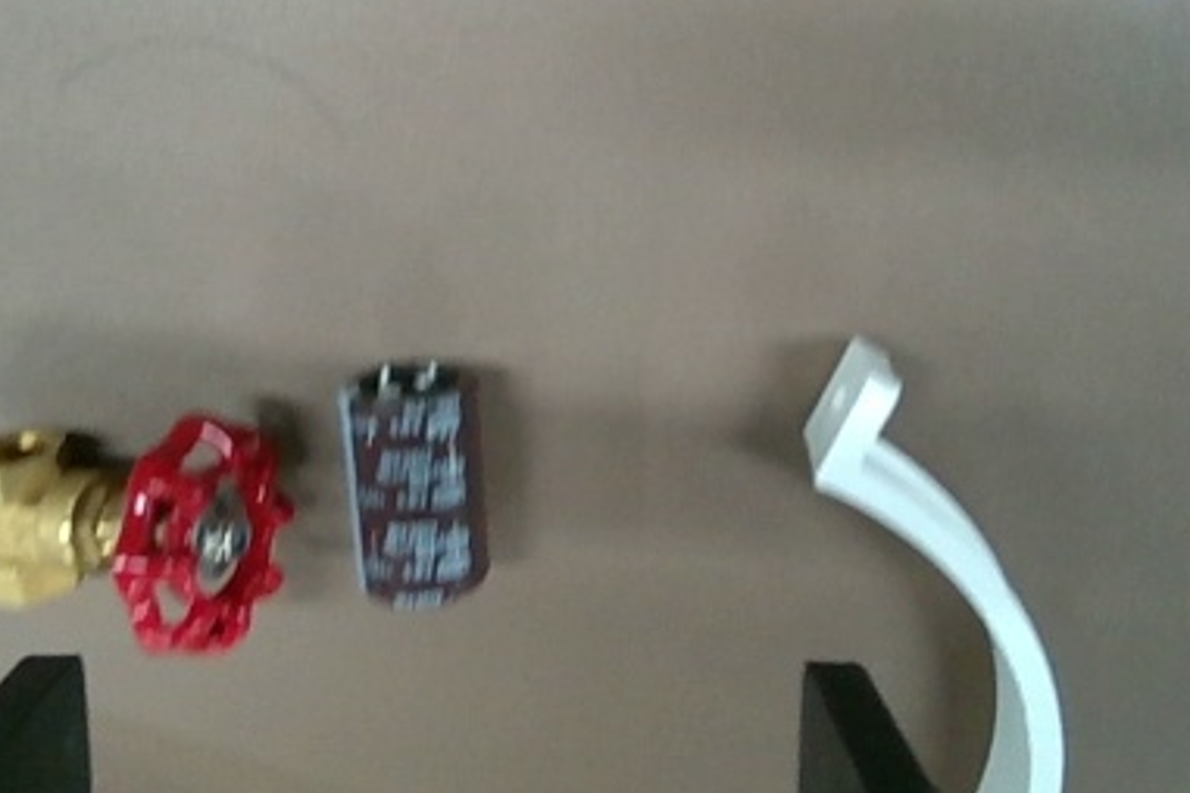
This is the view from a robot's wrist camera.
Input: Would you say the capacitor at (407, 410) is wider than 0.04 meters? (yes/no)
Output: No.
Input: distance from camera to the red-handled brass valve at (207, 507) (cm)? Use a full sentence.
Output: The camera sees the red-handled brass valve at (207, 507) at a depth of 24.8 centimeters.
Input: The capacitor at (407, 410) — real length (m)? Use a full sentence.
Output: Physically, the capacitor at (407, 410) is about 0.052 meters in length.
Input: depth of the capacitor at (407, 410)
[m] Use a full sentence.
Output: The range from the camera to the capacitor at (407, 410) is 0.247 meters.
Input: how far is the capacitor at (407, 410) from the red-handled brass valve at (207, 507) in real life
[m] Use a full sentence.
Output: In the real scene, the red-handled brass valve at (207, 507) and the capacitor at (407, 410) are separated by 0.046 meters, point to point.
